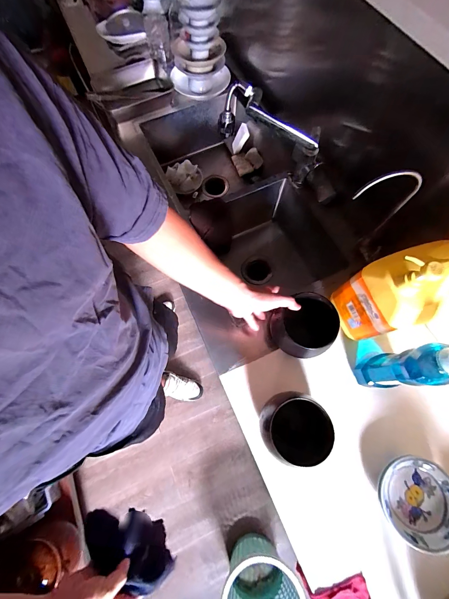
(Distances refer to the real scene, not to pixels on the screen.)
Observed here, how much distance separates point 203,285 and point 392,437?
526 millimetres

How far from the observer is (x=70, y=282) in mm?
232

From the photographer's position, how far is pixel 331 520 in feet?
1.89

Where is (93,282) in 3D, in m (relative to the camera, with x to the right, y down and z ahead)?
(-0.129, -0.017, 0.259)

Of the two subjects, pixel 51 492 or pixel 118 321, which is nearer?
pixel 118 321

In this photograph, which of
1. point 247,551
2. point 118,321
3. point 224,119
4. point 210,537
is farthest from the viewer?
point 210,537

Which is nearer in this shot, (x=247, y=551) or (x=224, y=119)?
(x=224, y=119)

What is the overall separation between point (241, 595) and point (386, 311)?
1427 millimetres

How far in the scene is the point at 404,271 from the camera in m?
0.45

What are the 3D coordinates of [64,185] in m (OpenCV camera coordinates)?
(-0.130, -0.093, 0.210)

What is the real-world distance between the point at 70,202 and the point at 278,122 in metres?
0.59

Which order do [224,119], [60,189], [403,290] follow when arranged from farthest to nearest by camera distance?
[224,119] → [403,290] → [60,189]

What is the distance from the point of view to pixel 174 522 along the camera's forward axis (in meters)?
1.25

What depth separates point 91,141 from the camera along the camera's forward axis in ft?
0.87

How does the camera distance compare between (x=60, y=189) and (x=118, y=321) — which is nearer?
(x=60, y=189)

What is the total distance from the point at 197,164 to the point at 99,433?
3.217 feet

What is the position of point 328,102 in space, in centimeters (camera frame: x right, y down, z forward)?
(34.1, -65.3, 87.6)

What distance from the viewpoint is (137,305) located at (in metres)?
0.47

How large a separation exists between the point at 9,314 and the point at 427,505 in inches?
29.82

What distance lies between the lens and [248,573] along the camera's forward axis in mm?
1199

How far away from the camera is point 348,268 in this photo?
69.2 cm

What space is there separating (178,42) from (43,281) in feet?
3.23

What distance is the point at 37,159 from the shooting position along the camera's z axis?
0.19m
